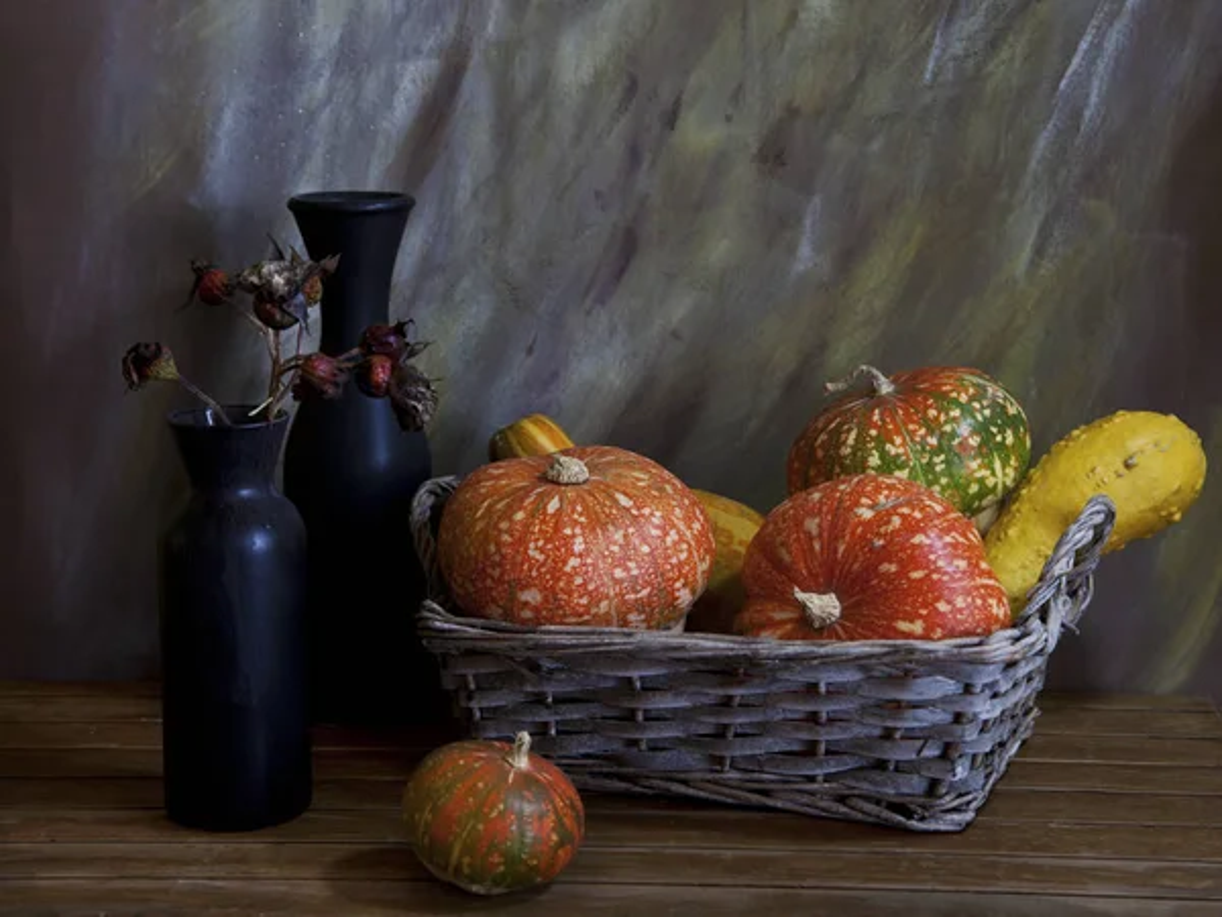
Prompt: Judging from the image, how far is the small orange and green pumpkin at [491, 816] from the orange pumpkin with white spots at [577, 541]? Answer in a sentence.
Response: As the crow flies, the small orange and green pumpkin at [491, 816] to the orange pumpkin with white spots at [577, 541] is 0.19 m.

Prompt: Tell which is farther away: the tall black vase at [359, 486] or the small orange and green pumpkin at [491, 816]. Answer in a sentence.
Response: Given the tall black vase at [359, 486] and the small orange and green pumpkin at [491, 816], the farther one from the lens is the tall black vase.

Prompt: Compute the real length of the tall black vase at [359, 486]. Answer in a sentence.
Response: The true length of the tall black vase at [359, 486], not its pixel size, is 0.35 m.

